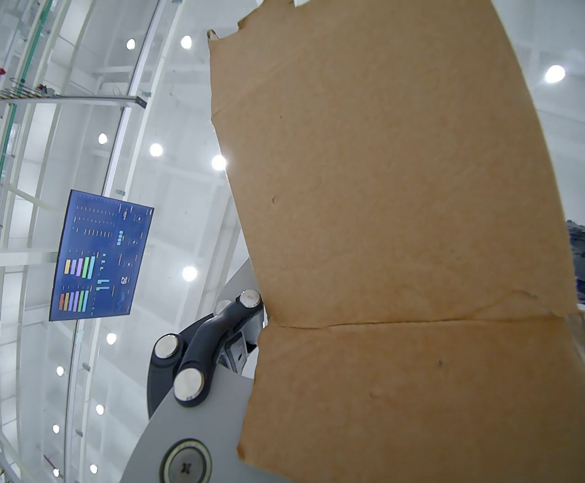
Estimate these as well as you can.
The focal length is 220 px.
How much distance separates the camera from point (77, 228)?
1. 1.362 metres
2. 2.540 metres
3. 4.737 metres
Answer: 2
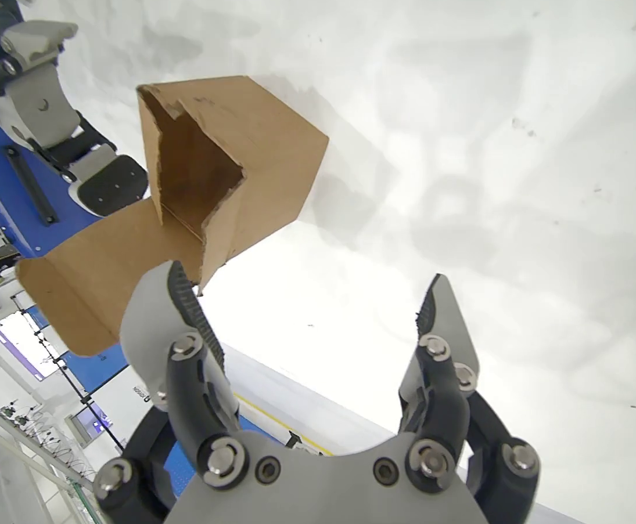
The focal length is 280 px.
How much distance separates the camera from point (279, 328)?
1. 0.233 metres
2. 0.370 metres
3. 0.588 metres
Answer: 2
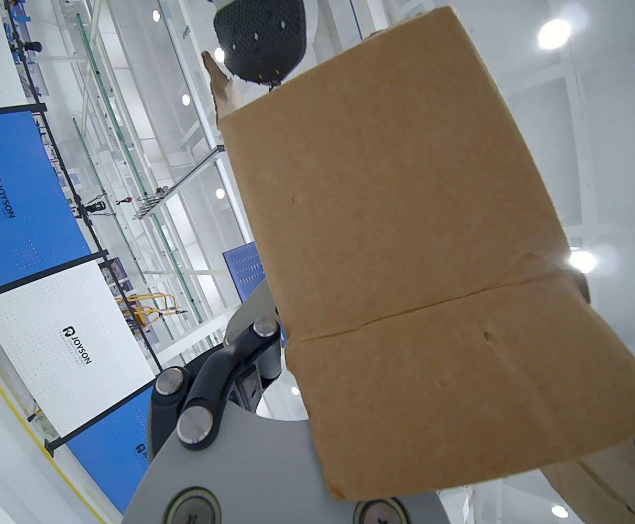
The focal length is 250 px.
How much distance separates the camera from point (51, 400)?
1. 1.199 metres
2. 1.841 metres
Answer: 2
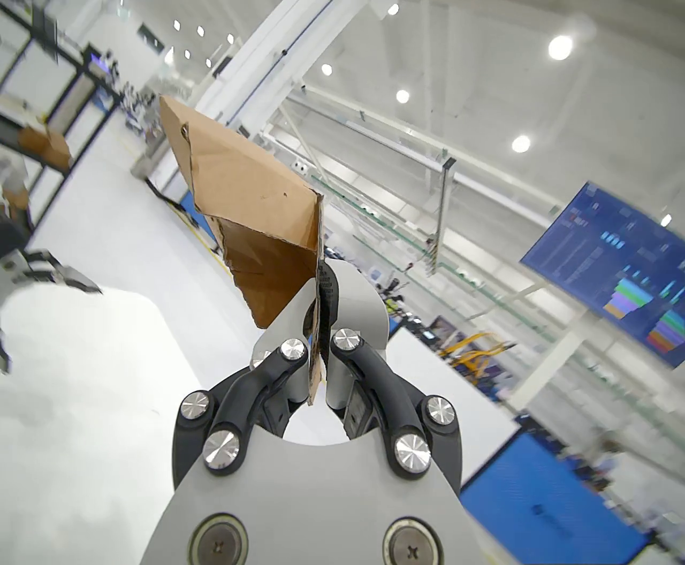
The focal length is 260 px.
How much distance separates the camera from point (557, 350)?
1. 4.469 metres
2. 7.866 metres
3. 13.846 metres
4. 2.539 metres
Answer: 4
